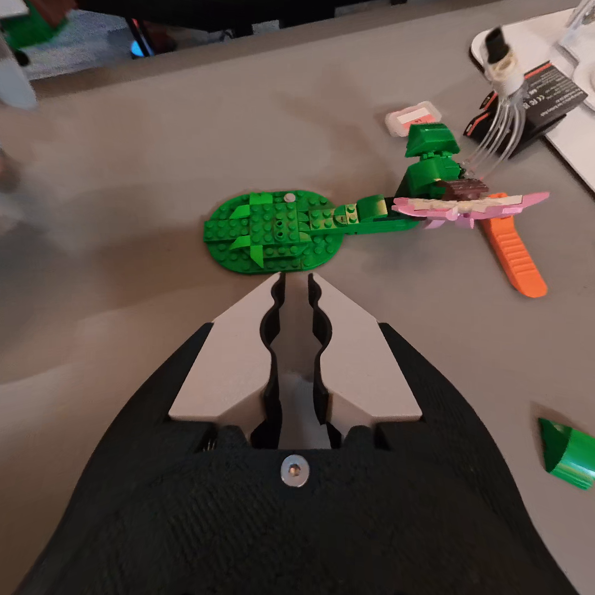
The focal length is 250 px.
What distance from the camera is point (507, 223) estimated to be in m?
0.163

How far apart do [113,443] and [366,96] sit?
0.282m

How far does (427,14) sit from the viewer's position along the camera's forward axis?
0.252 m

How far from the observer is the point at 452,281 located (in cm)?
16.1

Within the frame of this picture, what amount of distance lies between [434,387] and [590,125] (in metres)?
0.272

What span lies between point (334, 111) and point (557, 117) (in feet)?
0.525

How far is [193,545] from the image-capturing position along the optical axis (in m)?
0.041

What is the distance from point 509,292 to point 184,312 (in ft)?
0.677

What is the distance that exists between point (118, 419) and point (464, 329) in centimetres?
17.0

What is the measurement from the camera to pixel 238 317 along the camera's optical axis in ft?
0.322

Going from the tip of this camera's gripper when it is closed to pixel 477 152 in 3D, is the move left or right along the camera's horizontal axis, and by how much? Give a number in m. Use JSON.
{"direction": "right", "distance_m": 0.138}

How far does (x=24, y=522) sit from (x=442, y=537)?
7.83 inches

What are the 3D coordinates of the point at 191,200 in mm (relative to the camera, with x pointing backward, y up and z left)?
(-189, 73, 80)

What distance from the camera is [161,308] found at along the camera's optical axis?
162 mm

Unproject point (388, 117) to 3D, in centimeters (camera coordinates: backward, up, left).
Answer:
(-19.9, 14.4, -7.2)

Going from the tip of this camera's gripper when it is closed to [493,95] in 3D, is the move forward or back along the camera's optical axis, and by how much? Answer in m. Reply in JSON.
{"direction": "forward", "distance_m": 0.023}

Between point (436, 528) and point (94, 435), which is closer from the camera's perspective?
point (436, 528)

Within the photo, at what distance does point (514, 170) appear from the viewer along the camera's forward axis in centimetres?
18.6

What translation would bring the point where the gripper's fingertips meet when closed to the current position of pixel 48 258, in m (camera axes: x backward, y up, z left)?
(-0.024, 0.014, 0.176)

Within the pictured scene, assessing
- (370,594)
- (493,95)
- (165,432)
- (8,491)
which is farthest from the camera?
(493,95)

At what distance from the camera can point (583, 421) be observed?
132mm

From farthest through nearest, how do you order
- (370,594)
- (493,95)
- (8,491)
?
1. (493,95)
2. (8,491)
3. (370,594)

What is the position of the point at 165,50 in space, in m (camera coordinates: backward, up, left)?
(-1.267, 1.256, 0.669)

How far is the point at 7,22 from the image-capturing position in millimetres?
83

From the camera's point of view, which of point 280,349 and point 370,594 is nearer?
point 370,594

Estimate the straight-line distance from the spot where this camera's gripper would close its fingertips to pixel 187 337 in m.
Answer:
0.078

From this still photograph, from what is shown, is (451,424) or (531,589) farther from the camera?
(451,424)
